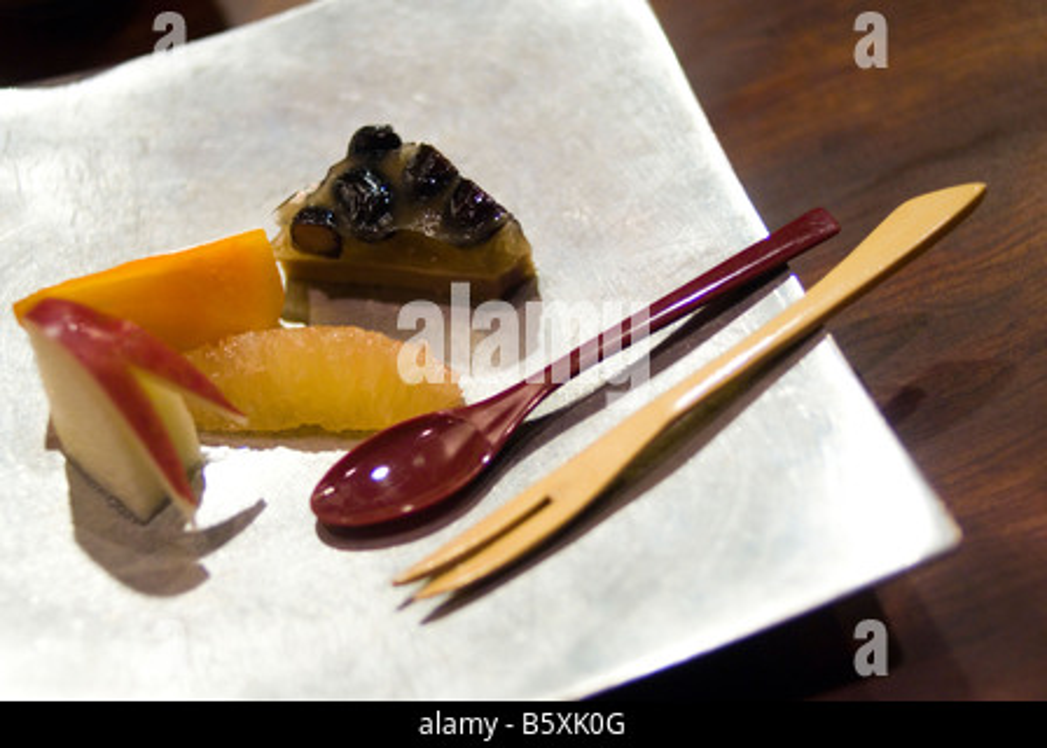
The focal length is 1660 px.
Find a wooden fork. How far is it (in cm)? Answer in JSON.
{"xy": [683, 398], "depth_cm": 32.3}
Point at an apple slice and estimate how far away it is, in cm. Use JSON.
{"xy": [122, 403], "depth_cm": 31.6}
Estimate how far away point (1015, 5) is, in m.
0.443
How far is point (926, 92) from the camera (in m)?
0.427
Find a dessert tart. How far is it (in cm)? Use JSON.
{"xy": [400, 225], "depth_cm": 36.8}
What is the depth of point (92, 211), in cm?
38.7
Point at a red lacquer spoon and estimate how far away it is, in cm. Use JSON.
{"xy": [494, 419], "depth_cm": 33.6}
